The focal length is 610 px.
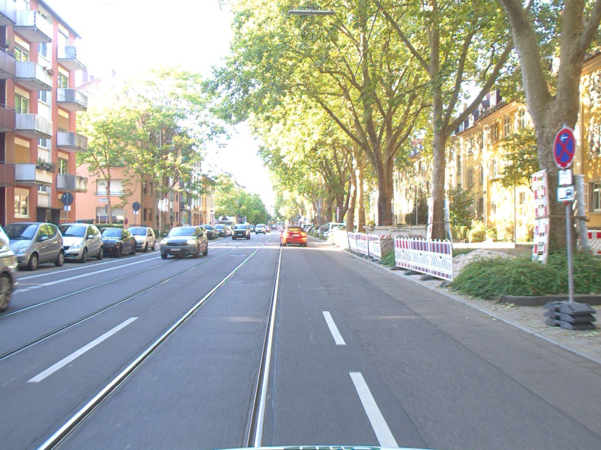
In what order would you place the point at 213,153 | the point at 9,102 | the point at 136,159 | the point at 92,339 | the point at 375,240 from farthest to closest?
the point at 213,153, the point at 136,159, the point at 9,102, the point at 375,240, the point at 92,339

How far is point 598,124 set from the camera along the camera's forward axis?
1325 inches

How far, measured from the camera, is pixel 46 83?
3553 centimetres

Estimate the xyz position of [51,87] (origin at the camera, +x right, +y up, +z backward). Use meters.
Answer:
(-14.92, 7.84, -36.30)

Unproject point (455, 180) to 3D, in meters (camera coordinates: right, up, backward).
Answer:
(16.12, 4.40, -62.95)

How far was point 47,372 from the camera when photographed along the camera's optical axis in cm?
632

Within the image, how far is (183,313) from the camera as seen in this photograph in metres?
10.5

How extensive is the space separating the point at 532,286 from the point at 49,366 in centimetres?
877

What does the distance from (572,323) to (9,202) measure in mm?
31786

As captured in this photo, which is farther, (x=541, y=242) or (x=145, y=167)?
(x=145, y=167)

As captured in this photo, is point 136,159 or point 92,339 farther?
point 136,159

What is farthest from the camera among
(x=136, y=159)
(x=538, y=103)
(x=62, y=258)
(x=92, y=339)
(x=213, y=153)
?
(x=213, y=153)

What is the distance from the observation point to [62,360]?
6.85 metres

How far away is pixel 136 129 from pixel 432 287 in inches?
1855

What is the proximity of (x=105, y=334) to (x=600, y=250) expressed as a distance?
10.4 m

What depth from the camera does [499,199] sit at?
49419 mm

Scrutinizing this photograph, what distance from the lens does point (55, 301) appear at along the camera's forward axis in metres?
12.4

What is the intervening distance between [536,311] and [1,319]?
9214mm

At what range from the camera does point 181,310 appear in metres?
10.9

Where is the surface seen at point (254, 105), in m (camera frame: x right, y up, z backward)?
(-2.67, 6.67, -35.45)

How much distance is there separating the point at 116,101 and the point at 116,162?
5.87 meters

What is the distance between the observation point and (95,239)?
27105 mm
